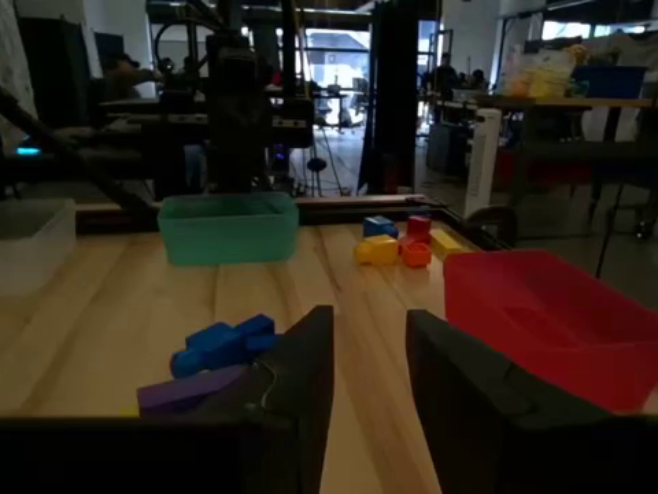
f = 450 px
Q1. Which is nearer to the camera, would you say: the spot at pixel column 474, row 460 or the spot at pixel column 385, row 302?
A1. the spot at pixel column 474, row 460

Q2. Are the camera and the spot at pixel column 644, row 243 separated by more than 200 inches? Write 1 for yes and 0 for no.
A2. 0

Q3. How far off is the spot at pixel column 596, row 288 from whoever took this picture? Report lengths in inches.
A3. 16.2 inches

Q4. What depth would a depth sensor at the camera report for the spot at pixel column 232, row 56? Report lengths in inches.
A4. 21.4 inches

